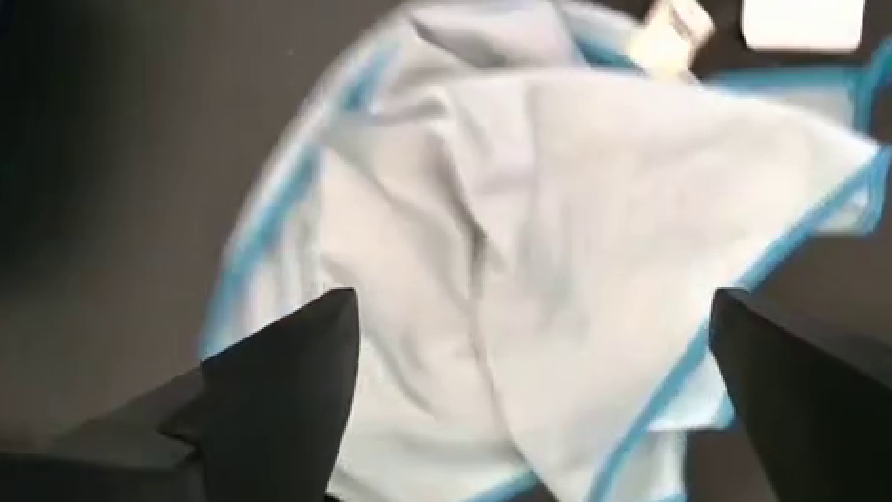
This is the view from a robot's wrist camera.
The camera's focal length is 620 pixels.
- If the white paper-like tag at (672, 35) were moved to the opposite side of the gripper, would it then be to the left of the gripper from the camera's view?
= yes
- If this photo were printed on thin paper and viewed from the back against a light, which side would the white paper-like tag at (672, 35) be on, right or left?
= left
